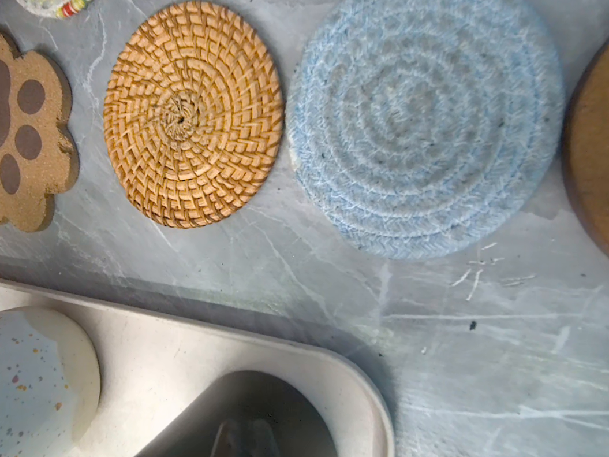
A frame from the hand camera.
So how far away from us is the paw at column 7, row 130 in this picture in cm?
22.8

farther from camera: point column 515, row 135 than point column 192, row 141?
No.

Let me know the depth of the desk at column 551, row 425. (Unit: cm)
16.9

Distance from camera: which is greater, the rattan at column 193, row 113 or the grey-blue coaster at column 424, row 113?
rattan

